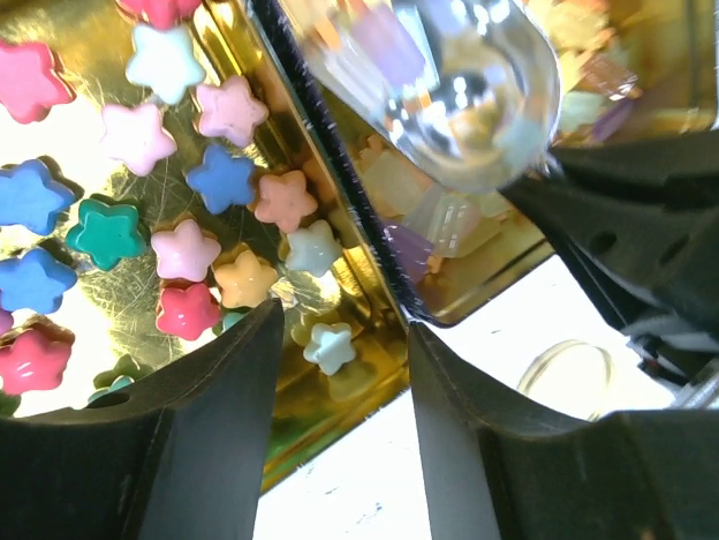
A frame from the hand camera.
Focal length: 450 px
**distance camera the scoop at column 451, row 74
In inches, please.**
5.8 inches.

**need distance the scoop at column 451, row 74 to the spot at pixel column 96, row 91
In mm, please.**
~115 millimeters

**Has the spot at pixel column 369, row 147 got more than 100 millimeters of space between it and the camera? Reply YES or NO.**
YES

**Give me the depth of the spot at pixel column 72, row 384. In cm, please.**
Close to 17.2 centimeters.

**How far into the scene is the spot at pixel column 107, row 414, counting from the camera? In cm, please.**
Approximately 7.4 centimeters.

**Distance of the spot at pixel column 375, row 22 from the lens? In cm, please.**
13.8 centimeters, roughly.

